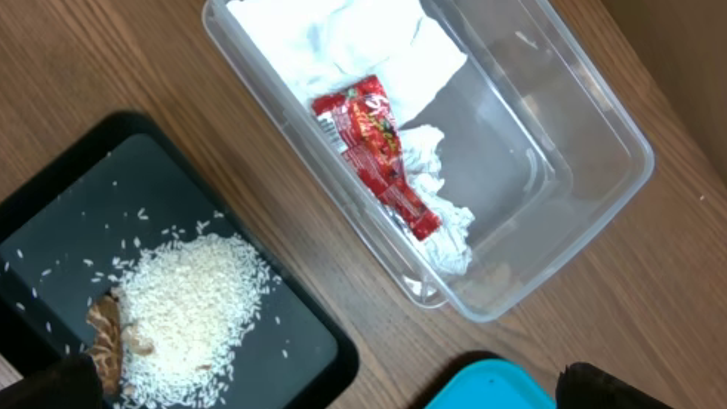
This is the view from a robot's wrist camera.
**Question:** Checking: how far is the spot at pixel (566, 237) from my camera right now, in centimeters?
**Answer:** 36 centimeters.

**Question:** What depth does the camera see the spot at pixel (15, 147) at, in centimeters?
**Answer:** 36 centimeters.

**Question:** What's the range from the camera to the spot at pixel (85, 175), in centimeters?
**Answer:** 36 centimeters.

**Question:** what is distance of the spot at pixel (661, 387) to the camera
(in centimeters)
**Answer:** 48 centimeters.

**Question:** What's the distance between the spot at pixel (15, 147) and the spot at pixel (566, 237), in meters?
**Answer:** 0.42 meters.

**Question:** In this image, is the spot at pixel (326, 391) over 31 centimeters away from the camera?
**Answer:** Yes.

